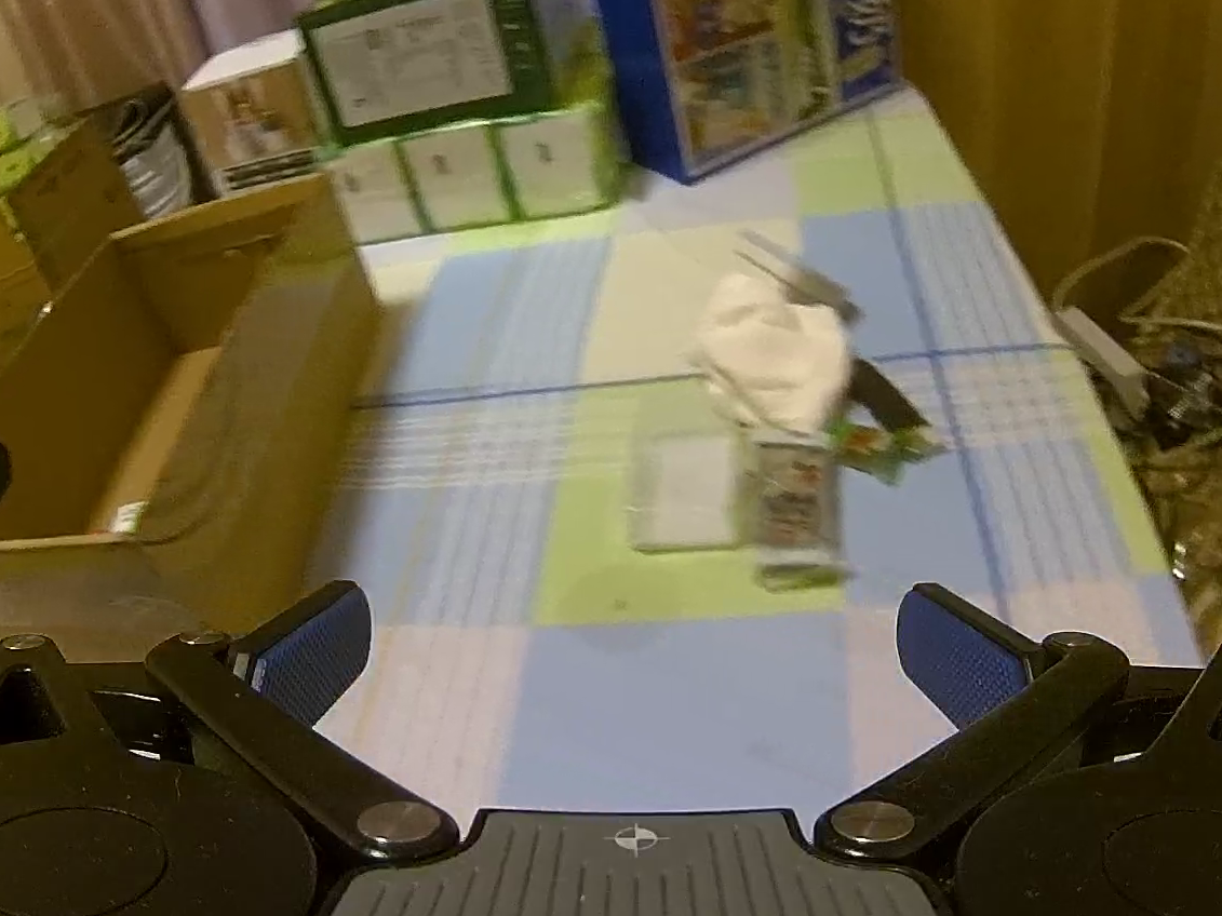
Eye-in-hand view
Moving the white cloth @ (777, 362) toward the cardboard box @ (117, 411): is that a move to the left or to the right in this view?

Left.

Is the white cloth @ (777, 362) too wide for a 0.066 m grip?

Yes.

